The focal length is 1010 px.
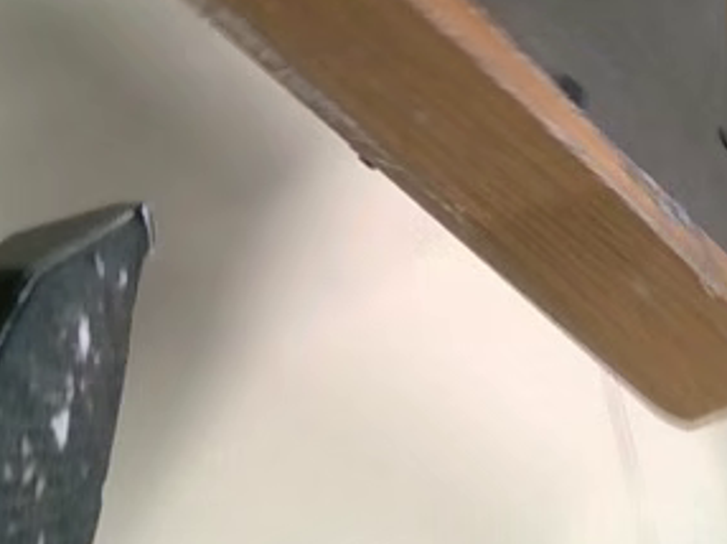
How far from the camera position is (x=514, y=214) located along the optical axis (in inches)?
4.79

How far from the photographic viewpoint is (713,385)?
0.134 meters

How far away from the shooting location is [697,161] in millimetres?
155

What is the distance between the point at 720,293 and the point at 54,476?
0.272ft

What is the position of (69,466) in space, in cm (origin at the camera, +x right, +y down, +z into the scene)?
(-2.3, 1.5, 8.1)

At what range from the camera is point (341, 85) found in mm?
113

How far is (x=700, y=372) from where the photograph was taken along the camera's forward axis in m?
0.133

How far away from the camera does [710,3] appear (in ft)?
0.704

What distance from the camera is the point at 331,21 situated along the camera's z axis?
108mm

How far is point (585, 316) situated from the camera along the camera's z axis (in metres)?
0.131

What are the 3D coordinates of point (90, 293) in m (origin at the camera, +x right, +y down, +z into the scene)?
(-0.023, 0.002, 0.085)

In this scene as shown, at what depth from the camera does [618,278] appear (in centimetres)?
12.5

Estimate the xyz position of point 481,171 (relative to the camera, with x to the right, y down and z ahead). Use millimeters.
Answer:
(14, -12, 118)
